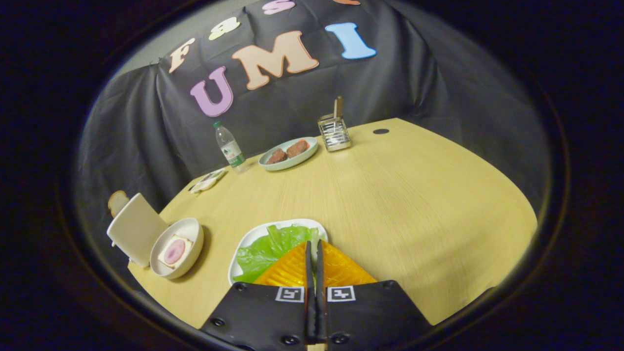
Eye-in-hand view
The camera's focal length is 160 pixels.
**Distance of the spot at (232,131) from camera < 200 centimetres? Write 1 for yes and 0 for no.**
1

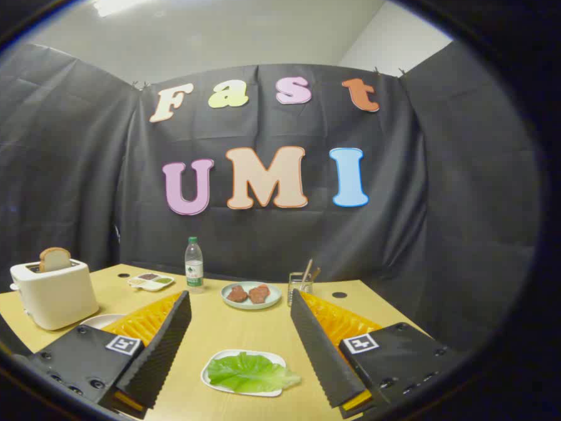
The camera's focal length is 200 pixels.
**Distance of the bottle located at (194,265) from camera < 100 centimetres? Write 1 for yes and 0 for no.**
1

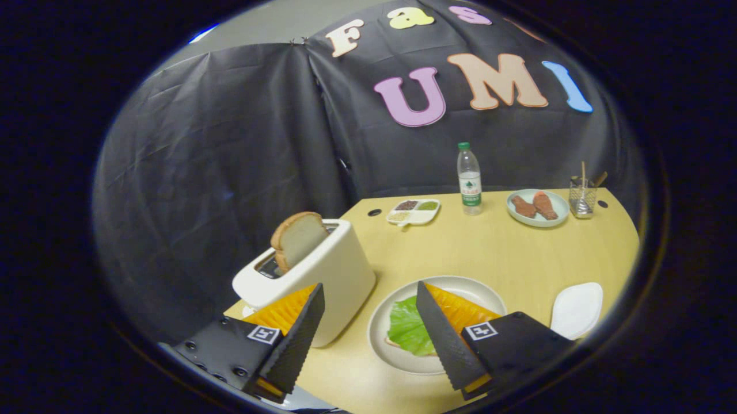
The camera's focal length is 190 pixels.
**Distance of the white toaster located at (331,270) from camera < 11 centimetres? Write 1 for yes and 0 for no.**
0

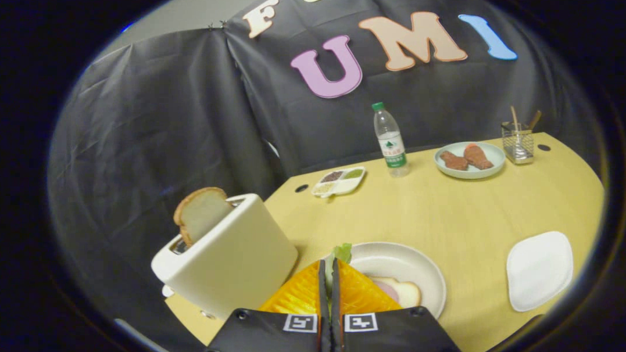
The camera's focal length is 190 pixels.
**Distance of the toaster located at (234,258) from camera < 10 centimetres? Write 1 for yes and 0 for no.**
0

